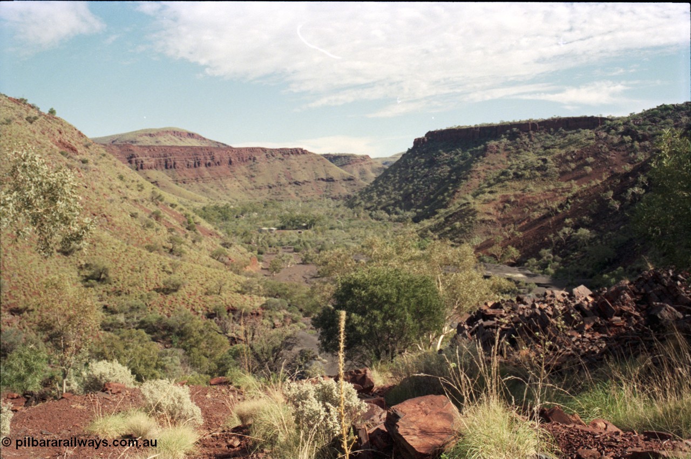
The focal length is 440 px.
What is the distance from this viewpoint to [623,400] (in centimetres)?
457

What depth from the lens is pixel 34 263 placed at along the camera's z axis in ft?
88.2

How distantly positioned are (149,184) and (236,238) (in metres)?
18.4

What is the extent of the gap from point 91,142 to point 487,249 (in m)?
48.0

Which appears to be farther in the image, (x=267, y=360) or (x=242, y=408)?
(x=267, y=360)

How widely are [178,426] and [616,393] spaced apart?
5.08 meters

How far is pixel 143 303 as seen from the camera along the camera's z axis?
29359 millimetres

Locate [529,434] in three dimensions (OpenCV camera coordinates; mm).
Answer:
(1406, 1565, 3373)

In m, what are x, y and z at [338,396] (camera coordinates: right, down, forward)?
(-0.07, 1.62, 4.32)

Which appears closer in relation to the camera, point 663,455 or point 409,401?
point 663,455

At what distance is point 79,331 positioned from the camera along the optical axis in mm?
13102

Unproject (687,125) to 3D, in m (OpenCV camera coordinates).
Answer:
(36.45, -11.05, 47.12)

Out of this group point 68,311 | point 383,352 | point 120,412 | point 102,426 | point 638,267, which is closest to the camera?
point 102,426

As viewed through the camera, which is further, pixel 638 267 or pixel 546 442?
pixel 638 267

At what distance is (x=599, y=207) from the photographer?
4434 cm

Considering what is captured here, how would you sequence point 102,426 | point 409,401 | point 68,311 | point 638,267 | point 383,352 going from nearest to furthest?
point 409,401 < point 102,426 < point 68,311 < point 383,352 < point 638,267

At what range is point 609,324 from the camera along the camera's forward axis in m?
8.16

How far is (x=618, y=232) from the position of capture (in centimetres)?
3772

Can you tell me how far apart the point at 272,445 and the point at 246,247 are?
6630cm

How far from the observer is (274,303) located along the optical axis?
3591 cm

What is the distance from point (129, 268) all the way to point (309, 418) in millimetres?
31372

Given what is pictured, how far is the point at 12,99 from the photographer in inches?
1799

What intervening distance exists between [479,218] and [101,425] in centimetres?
5624
